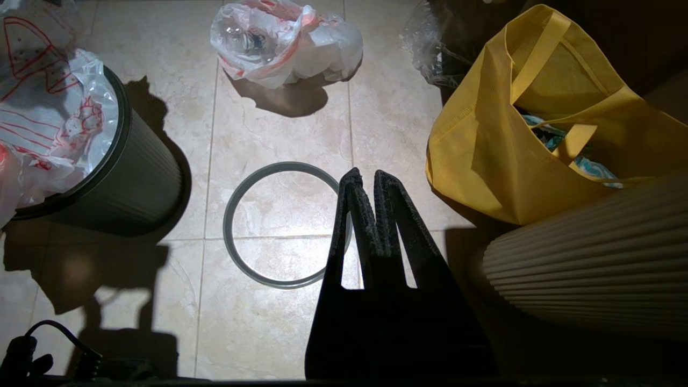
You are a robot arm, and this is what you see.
Using depth, how far is the new bag at (48, 108) from the point at (632, 241)? Give it in inches. No need to be exact.
30
Determine whether the bin at (134, 177) is positioned farther from the camera than the point at (632, 241).
yes
Estimate the true distance between the point at (85, 187) and the bin at (134, 177). Give it in inches. No need to be exact.
4
depth of the new bag at (48, 108)
Give it in inches. No need to be exact.
20
